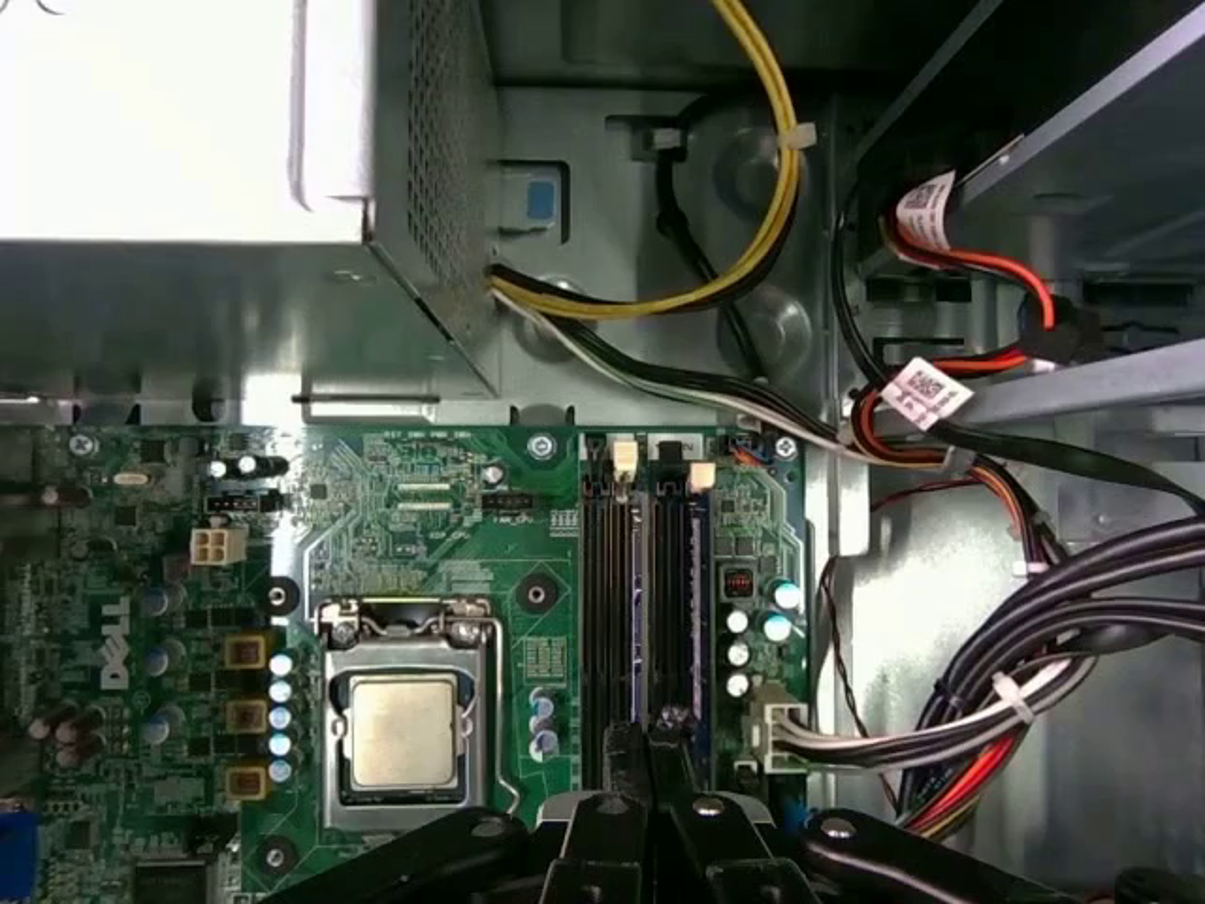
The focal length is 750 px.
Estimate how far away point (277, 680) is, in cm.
21.3
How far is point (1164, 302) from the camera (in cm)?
23.7
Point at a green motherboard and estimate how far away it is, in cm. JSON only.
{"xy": [290, 645], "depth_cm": 21.5}
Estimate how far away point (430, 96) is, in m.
0.11
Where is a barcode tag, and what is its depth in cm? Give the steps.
Pixel: (923, 394)
Edge pixels: (900, 373), (950, 413)
Size in pixels = √((950 - 900)² + (413 - 373)²) = 64 px
Actual size ≈ 1.3 cm
Distance = focal length × actual size / size in pixels = 750 × 1.3 / 64 = 15.2 cm
